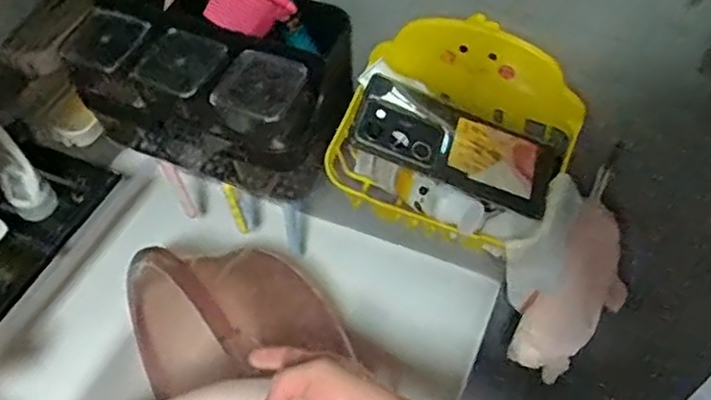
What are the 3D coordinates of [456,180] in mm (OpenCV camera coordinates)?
(80, -15, 518)

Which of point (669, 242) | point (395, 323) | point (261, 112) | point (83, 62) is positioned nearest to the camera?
point (261, 112)

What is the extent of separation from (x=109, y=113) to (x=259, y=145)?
0.494 feet

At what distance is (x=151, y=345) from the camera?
78.6 cm

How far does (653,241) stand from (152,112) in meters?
0.47

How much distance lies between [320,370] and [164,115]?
0.26 metres

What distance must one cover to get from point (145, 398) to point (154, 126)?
0.37 metres

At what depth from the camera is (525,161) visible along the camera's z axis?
0.54 meters

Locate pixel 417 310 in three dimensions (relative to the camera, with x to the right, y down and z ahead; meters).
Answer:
(0.071, 0.126, 0.758)

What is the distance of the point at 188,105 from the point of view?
531mm

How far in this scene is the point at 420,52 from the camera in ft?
1.81

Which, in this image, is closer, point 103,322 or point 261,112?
point 261,112

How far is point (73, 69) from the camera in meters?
0.56

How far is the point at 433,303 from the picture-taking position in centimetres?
75.6

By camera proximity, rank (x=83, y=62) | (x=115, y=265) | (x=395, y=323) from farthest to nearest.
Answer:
(x=115, y=265), (x=395, y=323), (x=83, y=62)

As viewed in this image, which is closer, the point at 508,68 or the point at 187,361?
the point at 508,68

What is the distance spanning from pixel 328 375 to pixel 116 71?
0.985 ft

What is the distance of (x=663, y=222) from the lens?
60.3 centimetres

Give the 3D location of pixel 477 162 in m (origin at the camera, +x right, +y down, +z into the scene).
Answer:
(0.098, -0.030, 0.523)

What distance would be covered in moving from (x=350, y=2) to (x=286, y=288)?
304 millimetres

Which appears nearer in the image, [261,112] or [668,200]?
[261,112]

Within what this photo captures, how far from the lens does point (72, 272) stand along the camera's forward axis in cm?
80.7

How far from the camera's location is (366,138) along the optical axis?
508 mm
